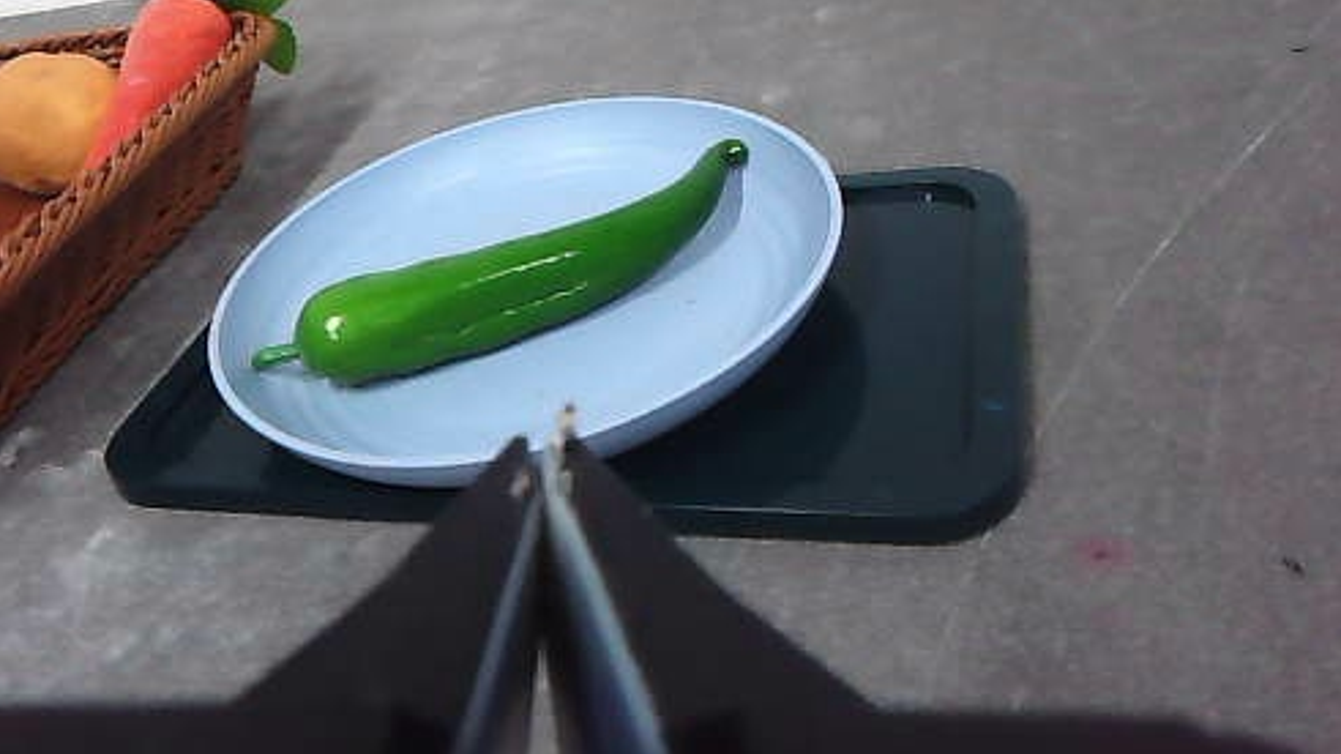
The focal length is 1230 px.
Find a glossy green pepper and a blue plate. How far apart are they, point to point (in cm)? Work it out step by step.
Glossy green pepper: at (509, 277), depth ≈ 36.9 cm
Blue plate: at (443, 402), depth ≈ 36.4 cm
Difference across the image ≈ 4.2 cm
Depth difference = 36.9 - 36.4 = 0.5 cm
Straight-line distance = √(difference across the image² + depth difference²) = √(4.2² + 0.5²) = 4.2 cm
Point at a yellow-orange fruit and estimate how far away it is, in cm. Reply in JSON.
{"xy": [39, 116], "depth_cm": 51.3}
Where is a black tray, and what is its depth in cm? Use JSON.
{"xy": [905, 402], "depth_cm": 32.2}
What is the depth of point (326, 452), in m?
0.315
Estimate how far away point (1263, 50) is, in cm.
43.5
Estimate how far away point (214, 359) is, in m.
0.371
